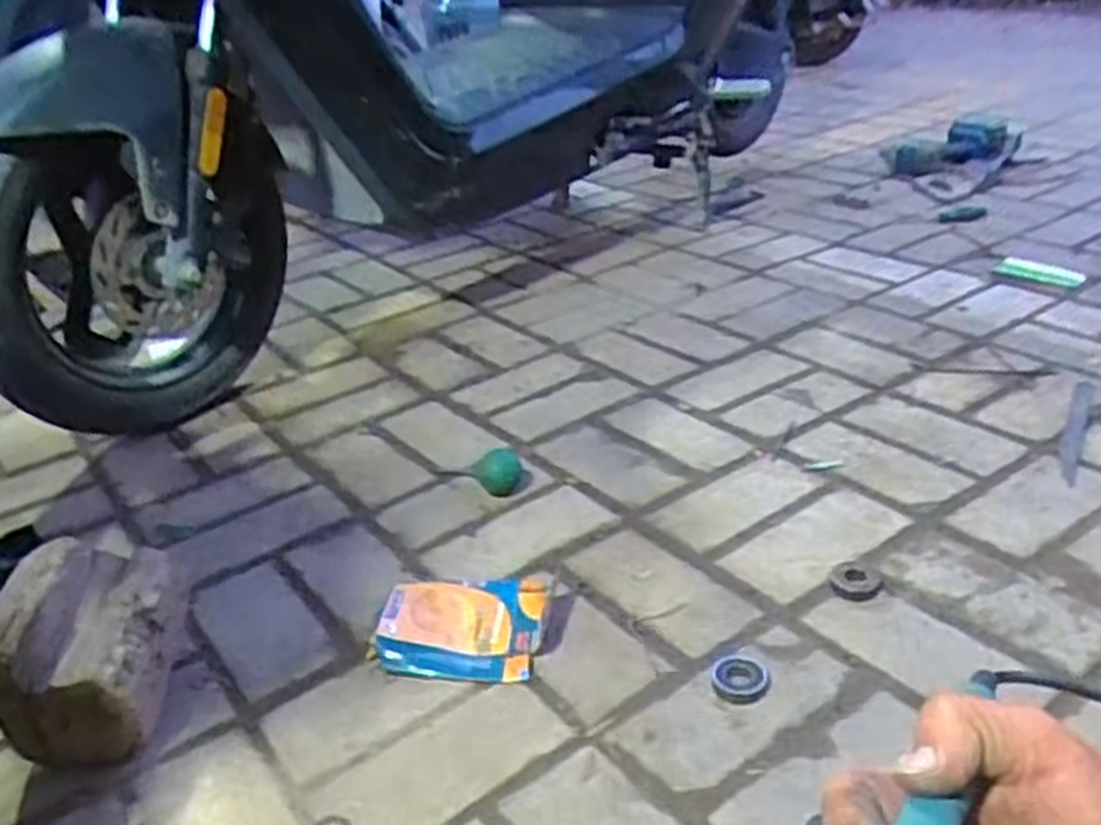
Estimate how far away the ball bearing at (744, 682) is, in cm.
74.9
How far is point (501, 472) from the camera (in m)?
1.012
